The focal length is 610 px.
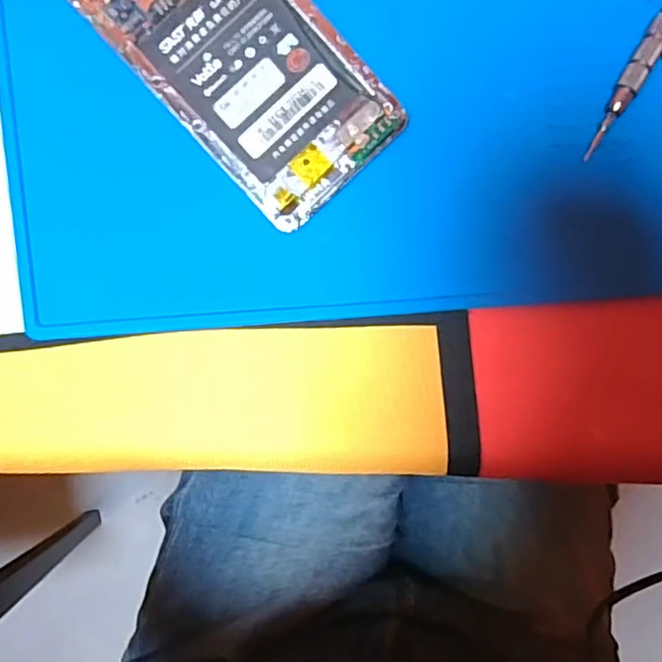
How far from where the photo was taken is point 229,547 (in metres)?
0.422

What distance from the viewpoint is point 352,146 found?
0.833 ft

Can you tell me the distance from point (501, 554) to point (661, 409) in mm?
219

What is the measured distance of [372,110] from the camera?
0.827ft

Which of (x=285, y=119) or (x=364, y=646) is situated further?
(x=364, y=646)

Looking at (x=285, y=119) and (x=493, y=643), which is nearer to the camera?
(x=285, y=119)

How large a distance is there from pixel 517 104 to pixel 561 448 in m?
0.151

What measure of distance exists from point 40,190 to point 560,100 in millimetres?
221

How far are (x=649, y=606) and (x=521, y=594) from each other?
79.7 cm

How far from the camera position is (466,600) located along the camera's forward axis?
41.4 centimetres

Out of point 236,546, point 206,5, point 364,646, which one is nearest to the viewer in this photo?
point 206,5

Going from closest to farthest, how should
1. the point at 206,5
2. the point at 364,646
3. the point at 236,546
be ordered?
1. the point at 206,5
2. the point at 364,646
3. the point at 236,546

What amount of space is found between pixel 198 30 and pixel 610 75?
17.0cm

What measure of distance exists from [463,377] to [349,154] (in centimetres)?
10.5

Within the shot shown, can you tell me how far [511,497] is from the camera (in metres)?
0.432

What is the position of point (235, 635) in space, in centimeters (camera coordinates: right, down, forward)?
(-6.4, 21.1, 41.1)

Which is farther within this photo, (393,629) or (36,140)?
(393,629)

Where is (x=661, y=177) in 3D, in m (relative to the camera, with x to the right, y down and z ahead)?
(0.142, -0.065, 0.259)

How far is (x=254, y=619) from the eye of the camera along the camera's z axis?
0.412 metres

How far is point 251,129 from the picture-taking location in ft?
0.833

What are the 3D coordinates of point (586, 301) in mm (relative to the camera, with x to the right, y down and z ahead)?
(113, -12, 265)

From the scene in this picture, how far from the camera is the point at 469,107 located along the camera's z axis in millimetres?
268

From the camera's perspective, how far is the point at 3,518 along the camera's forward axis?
3.352ft
